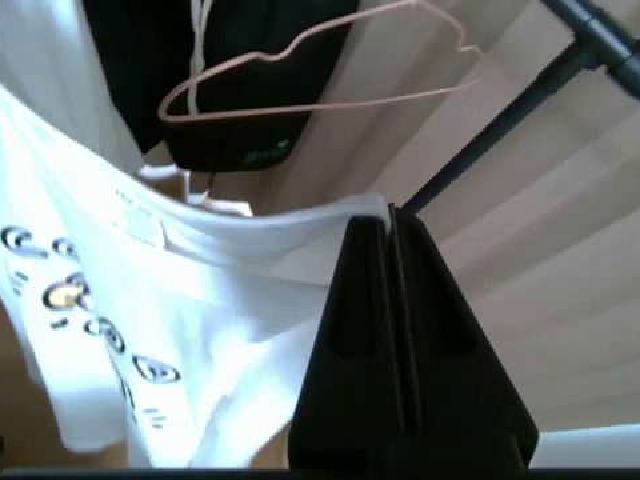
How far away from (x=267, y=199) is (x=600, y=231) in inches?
35.01

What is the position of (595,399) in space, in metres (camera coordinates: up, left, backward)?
(-0.453, -0.781, -1.156)

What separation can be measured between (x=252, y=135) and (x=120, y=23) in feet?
0.89

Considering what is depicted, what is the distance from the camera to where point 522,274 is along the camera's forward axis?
1003 mm

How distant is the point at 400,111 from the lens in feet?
3.06

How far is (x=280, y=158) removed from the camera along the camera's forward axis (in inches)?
35.03

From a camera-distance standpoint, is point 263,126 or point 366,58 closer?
point 263,126

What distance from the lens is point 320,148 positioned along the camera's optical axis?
3.645 feet

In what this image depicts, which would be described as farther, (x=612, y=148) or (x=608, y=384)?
(x=608, y=384)

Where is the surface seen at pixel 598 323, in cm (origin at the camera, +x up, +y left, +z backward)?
(-19.9, -66.4, -97.6)

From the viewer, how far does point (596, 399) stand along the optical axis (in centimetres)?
115.3

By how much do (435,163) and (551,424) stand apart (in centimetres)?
100.2

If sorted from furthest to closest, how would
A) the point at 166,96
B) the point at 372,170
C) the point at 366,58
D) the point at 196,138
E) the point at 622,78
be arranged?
the point at 372,170 → the point at 366,58 → the point at 196,138 → the point at 166,96 → the point at 622,78

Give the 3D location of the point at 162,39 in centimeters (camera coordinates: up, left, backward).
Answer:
(25.8, 20.2, -56.8)

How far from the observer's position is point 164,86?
621mm

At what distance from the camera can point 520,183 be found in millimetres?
861

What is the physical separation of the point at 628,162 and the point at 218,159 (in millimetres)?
740

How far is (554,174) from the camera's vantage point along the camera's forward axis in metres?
0.81

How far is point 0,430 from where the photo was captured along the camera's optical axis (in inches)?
40.42

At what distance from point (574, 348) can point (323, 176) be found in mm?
811

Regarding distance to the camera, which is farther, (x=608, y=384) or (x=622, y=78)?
(x=608, y=384)

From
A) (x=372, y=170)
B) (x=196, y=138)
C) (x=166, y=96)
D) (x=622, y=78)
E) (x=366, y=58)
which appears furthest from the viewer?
(x=372, y=170)

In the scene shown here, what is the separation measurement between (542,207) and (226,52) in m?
0.68
